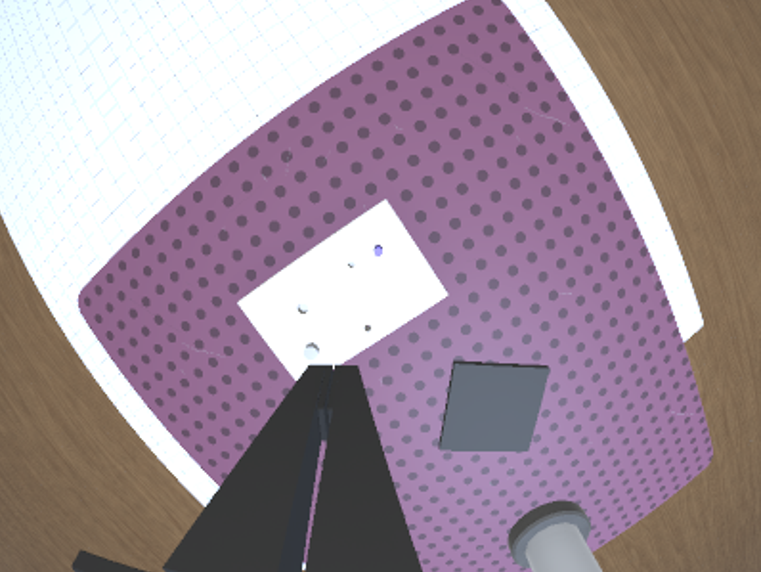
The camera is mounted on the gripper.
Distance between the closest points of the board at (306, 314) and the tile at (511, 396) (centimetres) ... 5.2 centimeters
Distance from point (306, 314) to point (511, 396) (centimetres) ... 17.8 centimeters
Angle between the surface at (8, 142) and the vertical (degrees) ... 90 deg
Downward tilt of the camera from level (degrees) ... 78 deg
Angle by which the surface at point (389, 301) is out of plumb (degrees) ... 90 deg
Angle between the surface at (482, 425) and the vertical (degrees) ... 90 deg
